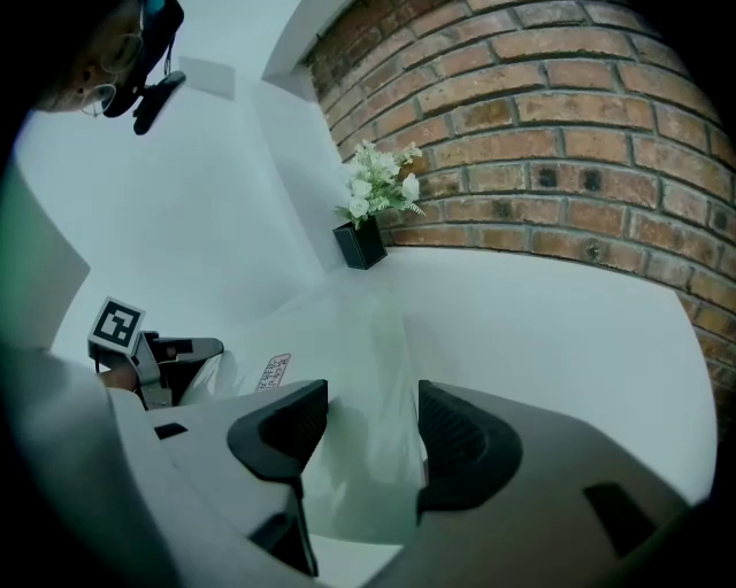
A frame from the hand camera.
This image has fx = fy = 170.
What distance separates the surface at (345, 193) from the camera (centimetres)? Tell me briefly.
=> Seen from the camera, the surface at (345, 193) lies at a depth of 53.7 cm.
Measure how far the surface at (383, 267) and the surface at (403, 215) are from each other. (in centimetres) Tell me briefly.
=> The estimated distance from the surface at (403, 215) to the surface at (383, 267) is 16.1 cm.
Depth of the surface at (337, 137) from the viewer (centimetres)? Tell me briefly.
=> The surface at (337, 137) lies at roughly 43.1 cm from the camera.
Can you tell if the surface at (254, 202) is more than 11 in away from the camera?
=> yep
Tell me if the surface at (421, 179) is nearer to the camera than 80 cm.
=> yep
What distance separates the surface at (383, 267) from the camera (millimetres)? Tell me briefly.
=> The surface at (383, 267) is at a depth of 450 mm.
